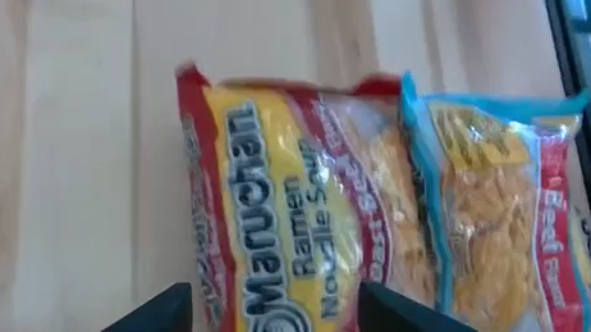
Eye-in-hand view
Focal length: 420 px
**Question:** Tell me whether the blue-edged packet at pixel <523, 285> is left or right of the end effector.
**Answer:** right

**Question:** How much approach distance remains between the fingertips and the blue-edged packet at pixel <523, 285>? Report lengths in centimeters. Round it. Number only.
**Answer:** 6

